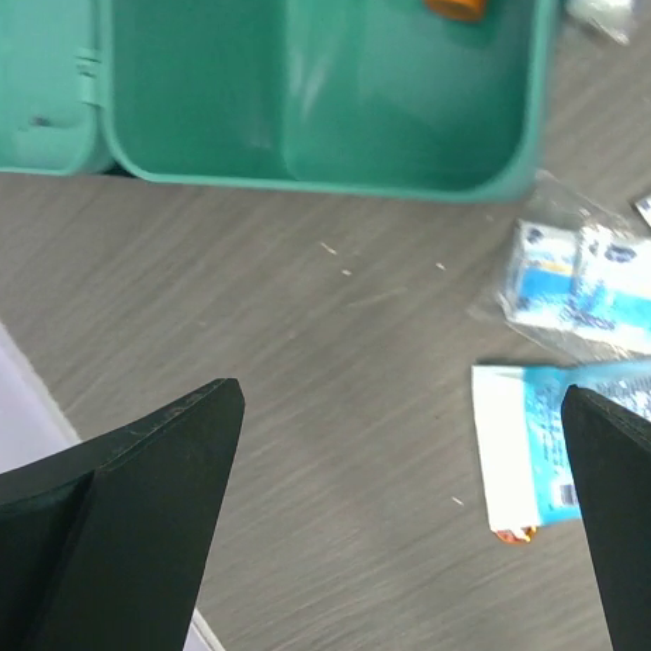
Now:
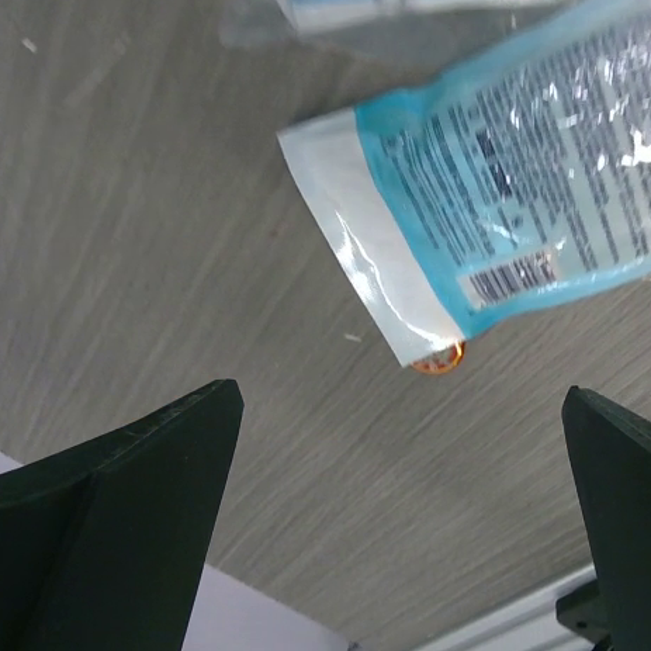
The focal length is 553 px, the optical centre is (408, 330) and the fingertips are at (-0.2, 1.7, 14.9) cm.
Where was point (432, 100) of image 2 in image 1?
[570, 378]
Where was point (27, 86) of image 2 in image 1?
[331, 290]
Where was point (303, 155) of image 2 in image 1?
[484, 380]
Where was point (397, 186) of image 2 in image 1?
[536, 417]
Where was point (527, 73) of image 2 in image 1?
[626, 383]
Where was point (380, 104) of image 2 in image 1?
[538, 370]
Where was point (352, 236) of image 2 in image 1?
[494, 436]
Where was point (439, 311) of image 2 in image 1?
[530, 500]
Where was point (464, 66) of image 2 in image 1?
[592, 367]
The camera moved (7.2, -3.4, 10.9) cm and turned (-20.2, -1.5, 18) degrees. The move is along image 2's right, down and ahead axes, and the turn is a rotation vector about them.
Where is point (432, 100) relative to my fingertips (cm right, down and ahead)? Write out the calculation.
In image 1: (570, 378)
Lens distortion: small
With the camera's turn undone = (570, 378) rotated by (20.2, 1.5, -18) degrees = (570, 123)
Parallax in x = 570 - 432 = 138 px
Pixels from centre = 570 - 408 = 162 px
Depth = (focal length * move right - pixels from centre * move ahead) / parallax = (553 * 7.2 - 162 * 10.9) / 138 = (3981.6 - 1765.8) / 138 = 2215.8 / 138 = 16.1 cm
Right of the camera = (x - centre x) * depth / focal length = (432 - 408) * 16.1 / 553 = 0.7 cm
Down from the camera = (y - centre y) * depth / focal length = (100 - 330) * 16.1 / 553 = -6.7 cm
From the fingertips = (right, down, depth) - fingertips = (0.7, -6.7, 16.1) - (-0.2, 1.7, 14.9) = (0.9, -8.4, 1.2) cm
Between the fingers? no
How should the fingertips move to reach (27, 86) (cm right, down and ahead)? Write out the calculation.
In image 1: (331, 290)
Lens distortion: small
With the camera's turn undone = (331, 290) rotated by (20.2, 1.5, -18) degrees = (298, 111)
Parallax in x = 298 - 27 = 271 px
Pixels from centre = 298 - 408 = -110 px
Depth = (focal length * move right - pixels from centre * move ahead) / parallax = (553 * 7.2 - (-110) * 10.9) / 271 = (3981.6 - (-1199)) / 271 = 5180.6 / 271 = 19.1 cm
Right of the camera ≈ -13.3 cm
Down from the camera ≈ -8.5 cm
From the fingertips = (right, down, depth) - fingertips = (-13.3, -8.5, 19.1) - (-0.2, 1.7, 14.9) = (-13.1, -10.2, 4.2) cm
Between the fingers? no
